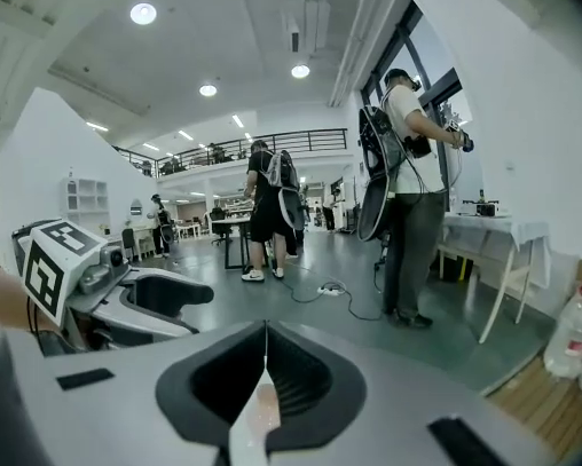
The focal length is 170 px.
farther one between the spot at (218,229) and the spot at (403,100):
The spot at (218,229).
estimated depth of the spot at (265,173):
186 centimetres.
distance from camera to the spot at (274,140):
591 centimetres.
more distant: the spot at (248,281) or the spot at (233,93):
The spot at (233,93).
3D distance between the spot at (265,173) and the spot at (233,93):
571 centimetres.
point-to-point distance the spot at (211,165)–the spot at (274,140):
252 centimetres.
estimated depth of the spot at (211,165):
578 centimetres.
